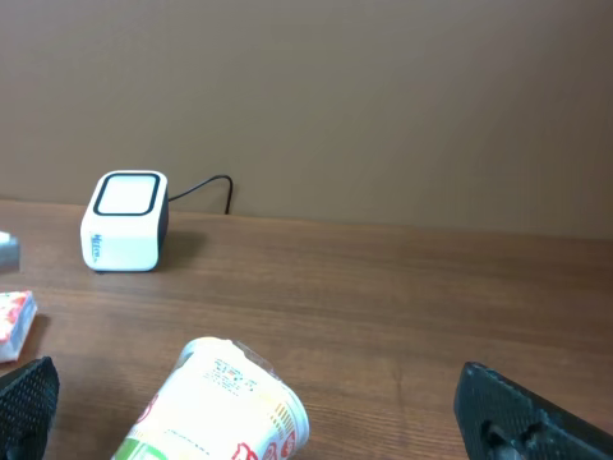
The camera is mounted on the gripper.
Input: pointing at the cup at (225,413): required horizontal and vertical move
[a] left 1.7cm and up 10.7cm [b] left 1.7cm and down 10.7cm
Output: b
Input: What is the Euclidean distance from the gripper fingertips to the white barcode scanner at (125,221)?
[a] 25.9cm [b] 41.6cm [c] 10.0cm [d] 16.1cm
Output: b
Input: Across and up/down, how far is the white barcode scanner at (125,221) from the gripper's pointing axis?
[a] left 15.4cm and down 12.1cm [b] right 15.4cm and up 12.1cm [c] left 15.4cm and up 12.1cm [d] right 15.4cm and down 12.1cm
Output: a
